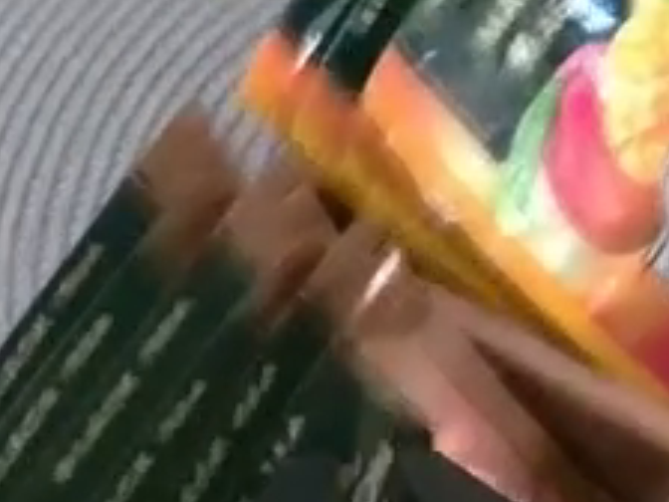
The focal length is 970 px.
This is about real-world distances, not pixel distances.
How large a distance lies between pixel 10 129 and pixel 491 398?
0.139 m

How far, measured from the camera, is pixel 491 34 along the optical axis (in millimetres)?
144

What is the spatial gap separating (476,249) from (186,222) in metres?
0.040

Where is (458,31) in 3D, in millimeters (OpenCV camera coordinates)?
(17, -31, 141)

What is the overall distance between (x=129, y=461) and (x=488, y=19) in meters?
0.081

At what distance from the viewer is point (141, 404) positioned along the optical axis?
0.111 meters

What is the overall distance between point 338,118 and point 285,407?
0.141 feet

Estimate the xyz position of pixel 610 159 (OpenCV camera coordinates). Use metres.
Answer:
(0.040, -0.013, 0.145)

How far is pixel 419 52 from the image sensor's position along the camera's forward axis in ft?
0.447

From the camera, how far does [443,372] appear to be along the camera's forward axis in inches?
4.93

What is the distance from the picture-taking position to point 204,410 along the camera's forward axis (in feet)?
0.365

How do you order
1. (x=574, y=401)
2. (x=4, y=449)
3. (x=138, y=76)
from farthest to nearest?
(x=138, y=76)
(x=574, y=401)
(x=4, y=449)

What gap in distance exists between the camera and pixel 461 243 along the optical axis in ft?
0.441

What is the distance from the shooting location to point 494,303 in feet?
0.452

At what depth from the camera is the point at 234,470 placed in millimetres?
109

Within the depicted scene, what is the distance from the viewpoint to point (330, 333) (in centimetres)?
11.7

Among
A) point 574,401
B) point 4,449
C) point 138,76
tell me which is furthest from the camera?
point 138,76

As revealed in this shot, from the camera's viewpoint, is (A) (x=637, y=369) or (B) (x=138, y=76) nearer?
(A) (x=637, y=369)

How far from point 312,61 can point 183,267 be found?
38mm

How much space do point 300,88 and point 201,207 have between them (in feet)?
0.085

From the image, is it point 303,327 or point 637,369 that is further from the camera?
point 637,369

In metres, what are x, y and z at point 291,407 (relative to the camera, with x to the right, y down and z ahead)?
(-0.005, 0.018, 0.113)

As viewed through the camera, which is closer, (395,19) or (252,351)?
(252,351)
